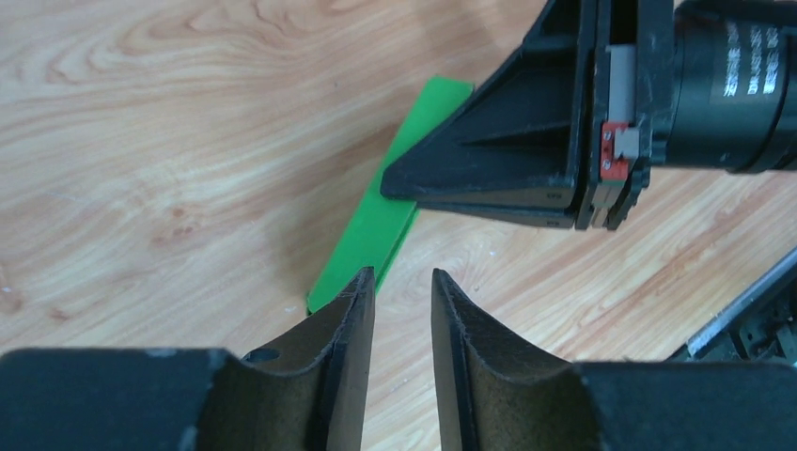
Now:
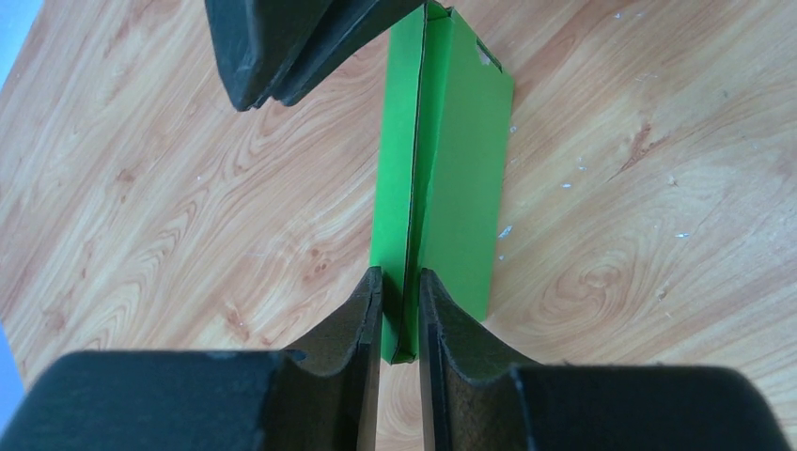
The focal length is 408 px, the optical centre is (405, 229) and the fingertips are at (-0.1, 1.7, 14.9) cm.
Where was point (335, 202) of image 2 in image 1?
[222, 164]
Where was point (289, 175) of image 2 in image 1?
[156, 114]
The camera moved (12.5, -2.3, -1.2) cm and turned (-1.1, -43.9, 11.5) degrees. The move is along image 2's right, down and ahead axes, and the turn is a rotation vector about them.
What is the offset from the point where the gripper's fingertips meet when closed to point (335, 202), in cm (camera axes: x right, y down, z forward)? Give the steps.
Same point in image 1: (222, 164)
Lens distortion: small
With the camera's turn undone = (222, 164) rotated by (1.1, 43.9, -11.5) degrees = (539, 163)
Parallax in x = 539 - 335 = 204 px
Pixels from centre = 539 - 405 = 134 px
Depth = (focal length * move right - pixels from centre * move ahead) / parallax = (408 * 12.5 - 134 * (-1.2)) / 204 = (5100 - (-160.8)) / 204 = 5260.8 / 204 = 25.8 cm
Right of the camera = (x - centre x) * depth / focal length = (335 - 405) * 25.8 / 408 = -4.4 cm
Down from the camera = (y - centre y) * depth / focal length = (202 - 229) * 25.8 / 408 = -1.7 cm
Offset = (right, down, depth) - fingertips = (-4.4, -1.7, 25.8) - (-0.1, 1.7, 14.9) = (-4.3, -3.4, 10.9) cm
Between the fingers? no
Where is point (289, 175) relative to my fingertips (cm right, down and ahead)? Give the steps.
Same point in image 1: (156, 114)
Lens distortion: small
With the camera's turn undone = (156, 114) rotated by (1.1, 43.9, -11.5) degrees = (477, 137)
Parallax in x = 477 - 289 = 188 px
Pixels from centre = 477 - 405 = 72 px
Depth = (focal length * move right - pixels from centre * move ahead) / parallax = (408 * 12.5 - 72 * (-1.2)) / 188 = (5100 - (-86.4)) / 188 = 5186.4 / 188 = 27.6 cm
Right of the camera = (x - centre x) * depth / focal length = (289 - 405) * 27.6 / 408 = -7.8 cm
Down from the camera = (y - centre y) * depth / focal length = (175 - 229) * 27.6 / 408 = -3.7 cm
Offset = (right, down, depth) - fingertips = (-7.8, -3.7, 27.6) - (-0.1, 1.7, 14.9) = (-7.7, -5.4, 12.7) cm
Between the fingers? no
